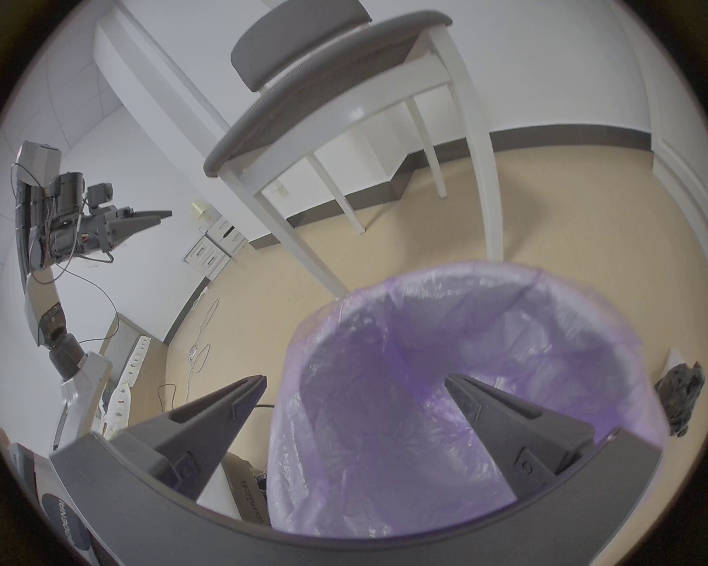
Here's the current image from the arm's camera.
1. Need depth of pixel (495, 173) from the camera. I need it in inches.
about 8.2 inches
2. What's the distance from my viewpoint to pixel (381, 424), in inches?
about 7.2 inches
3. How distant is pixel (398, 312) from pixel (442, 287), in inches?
about 1.6 inches
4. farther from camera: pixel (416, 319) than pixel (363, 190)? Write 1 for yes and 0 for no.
0
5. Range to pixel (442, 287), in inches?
about 4.9 inches
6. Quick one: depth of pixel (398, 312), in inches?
about 5.9 inches
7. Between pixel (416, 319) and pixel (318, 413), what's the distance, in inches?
about 4.5 inches
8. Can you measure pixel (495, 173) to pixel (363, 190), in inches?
about 25.2 inches
